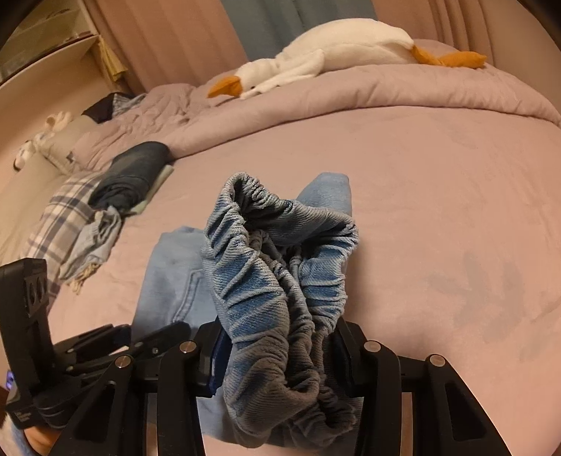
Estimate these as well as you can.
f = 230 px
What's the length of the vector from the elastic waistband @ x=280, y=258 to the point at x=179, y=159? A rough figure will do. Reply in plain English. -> Straight-line distance, the elastic waistband @ x=280, y=258 to the point at x=179, y=159: 63 centimeters.
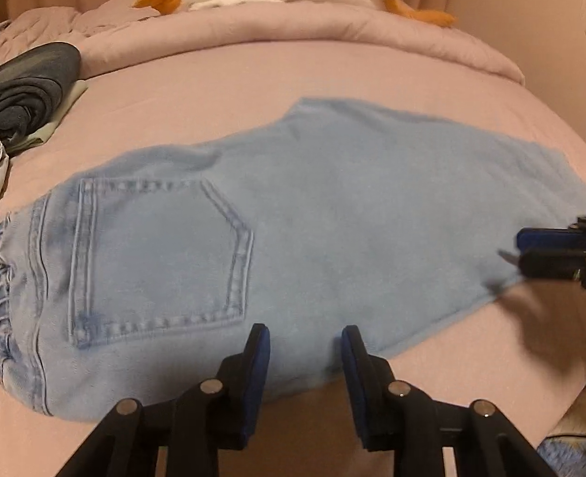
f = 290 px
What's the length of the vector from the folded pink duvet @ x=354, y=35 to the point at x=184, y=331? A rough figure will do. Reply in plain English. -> Straight-line distance, the folded pink duvet @ x=354, y=35 to the point at x=184, y=331: 62 centimeters.
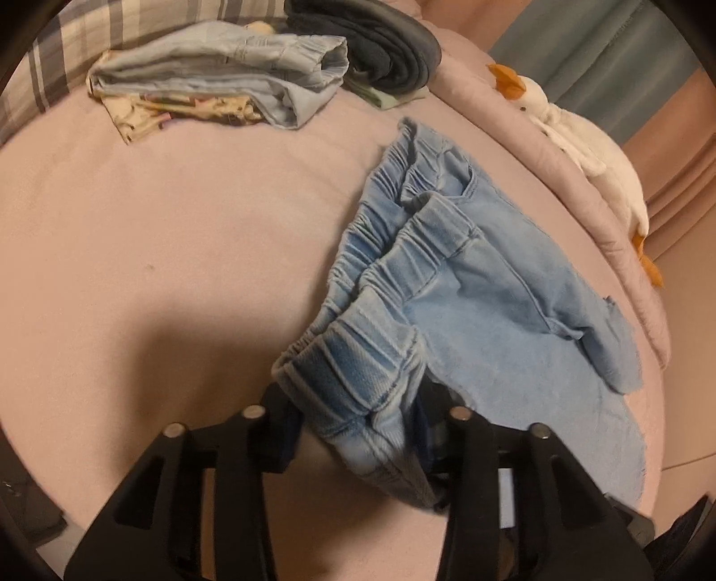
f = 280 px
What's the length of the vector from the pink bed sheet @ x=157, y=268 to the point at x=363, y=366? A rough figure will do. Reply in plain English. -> Straight-line distance, the pink bed sheet @ x=157, y=268 to the point at x=363, y=366: 11 centimeters.
